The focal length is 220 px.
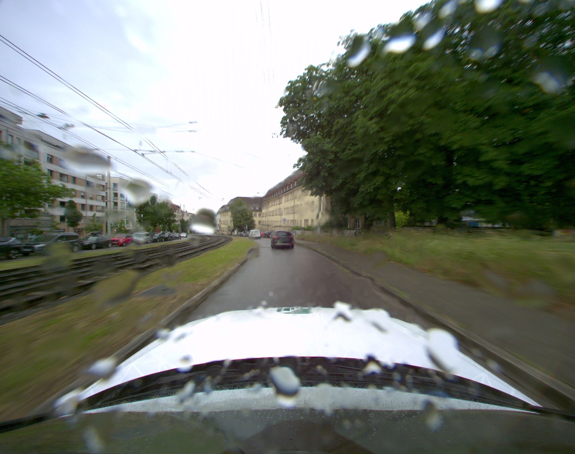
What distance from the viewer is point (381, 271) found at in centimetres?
672

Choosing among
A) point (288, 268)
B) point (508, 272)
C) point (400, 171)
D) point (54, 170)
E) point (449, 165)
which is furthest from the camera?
point (54, 170)

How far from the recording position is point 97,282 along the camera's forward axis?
6.41 meters

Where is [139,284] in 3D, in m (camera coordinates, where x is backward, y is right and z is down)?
(-5.68, -4.02, 1.53)

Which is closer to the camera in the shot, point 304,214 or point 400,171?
point 400,171

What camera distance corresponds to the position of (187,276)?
21.8 ft

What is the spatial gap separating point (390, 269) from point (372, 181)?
6168 millimetres

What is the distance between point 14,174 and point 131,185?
2752 inches

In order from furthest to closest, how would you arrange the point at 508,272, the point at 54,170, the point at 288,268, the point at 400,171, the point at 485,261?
the point at 54,170 > the point at 400,171 > the point at 288,268 > the point at 485,261 > the point at 508,272

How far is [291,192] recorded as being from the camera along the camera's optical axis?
62.1 metres

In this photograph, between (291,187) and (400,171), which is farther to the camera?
(291,187)

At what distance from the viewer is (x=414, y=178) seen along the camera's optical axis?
12148mm

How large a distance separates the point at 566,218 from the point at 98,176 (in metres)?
86.4

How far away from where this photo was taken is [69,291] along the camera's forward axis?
560cm

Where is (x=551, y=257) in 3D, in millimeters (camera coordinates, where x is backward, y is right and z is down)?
(-4351, 5261, 629)

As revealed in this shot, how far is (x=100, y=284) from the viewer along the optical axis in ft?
21.3

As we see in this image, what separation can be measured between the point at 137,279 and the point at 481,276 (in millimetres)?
8966

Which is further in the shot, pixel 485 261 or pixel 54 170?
pixel 54 170

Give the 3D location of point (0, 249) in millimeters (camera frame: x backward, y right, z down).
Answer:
(-13841, -18751, 1488)

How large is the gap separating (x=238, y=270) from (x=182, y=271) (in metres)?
1.91

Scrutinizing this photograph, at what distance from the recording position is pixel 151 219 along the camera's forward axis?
44.6 metres

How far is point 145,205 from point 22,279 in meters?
35.6

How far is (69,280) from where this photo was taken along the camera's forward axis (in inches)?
280
